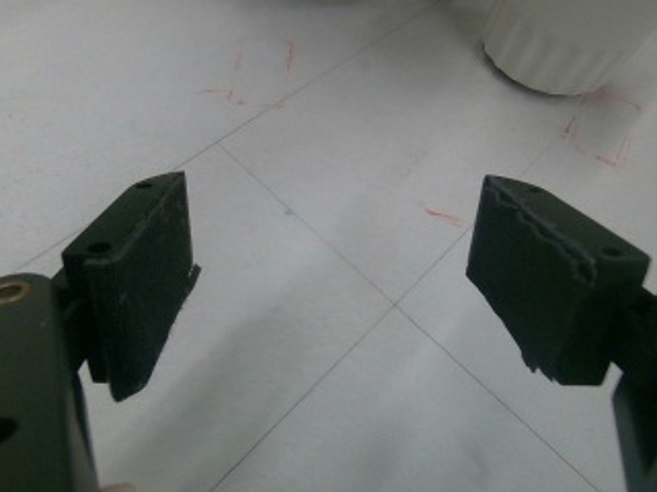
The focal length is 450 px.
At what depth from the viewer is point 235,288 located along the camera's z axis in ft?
0.478

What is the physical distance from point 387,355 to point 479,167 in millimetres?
90

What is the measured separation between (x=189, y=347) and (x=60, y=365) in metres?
0.078

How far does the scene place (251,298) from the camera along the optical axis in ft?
0.474

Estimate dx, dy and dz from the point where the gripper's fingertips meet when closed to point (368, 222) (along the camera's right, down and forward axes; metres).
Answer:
(0.016, -0.004, 0.057)

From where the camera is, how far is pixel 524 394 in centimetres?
14.0

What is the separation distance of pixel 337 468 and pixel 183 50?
18.1cm

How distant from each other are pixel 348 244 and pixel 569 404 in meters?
0.085

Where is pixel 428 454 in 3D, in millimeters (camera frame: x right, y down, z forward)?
(28, 59, 128)

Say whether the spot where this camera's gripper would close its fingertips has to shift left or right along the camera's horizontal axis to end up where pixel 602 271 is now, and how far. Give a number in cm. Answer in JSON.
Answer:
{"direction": "right", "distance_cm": 4.6}

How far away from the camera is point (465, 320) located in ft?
0.493

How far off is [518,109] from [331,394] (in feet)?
0.498

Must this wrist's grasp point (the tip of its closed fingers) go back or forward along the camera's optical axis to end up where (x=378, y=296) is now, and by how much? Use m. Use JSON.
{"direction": "forward", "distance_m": 0.043}

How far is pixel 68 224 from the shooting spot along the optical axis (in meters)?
0.149

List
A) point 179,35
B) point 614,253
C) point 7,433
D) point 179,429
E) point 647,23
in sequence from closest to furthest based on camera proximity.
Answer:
point 7,433
point 614,253
point 179,429
point 647,23
point 179,35

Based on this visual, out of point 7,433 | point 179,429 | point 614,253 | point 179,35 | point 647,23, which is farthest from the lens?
point 179,35

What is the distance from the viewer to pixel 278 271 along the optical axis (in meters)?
0.150

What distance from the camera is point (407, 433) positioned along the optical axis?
13.0cm

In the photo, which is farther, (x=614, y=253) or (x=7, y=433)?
(x=614, y=253)

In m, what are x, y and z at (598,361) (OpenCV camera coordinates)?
(0.048, 0.021, 0.082)

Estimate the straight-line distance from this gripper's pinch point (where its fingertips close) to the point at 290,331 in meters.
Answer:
0.047

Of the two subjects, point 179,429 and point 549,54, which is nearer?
point 179,429

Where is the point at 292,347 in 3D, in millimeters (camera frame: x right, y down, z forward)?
(-11, 32, 139)

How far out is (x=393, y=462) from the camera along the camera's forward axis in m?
0.126

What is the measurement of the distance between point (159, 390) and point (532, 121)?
0.605ft

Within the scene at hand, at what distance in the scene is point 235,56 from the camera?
199 mm
